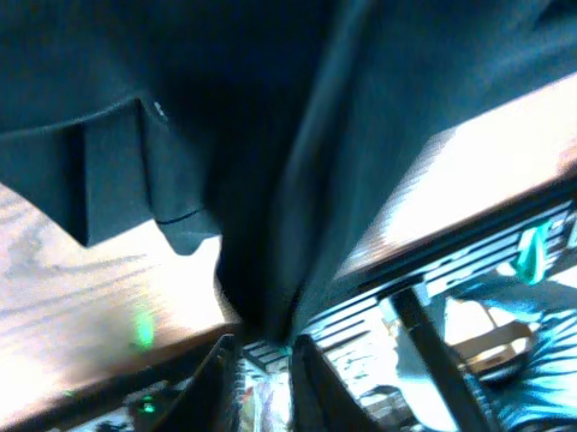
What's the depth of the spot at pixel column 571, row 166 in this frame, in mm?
323

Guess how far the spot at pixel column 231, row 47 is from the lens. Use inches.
6.4

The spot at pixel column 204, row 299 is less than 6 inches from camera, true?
no

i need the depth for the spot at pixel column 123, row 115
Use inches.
6.3

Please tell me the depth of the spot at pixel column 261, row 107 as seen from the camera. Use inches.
6.7

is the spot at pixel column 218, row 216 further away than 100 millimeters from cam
yes

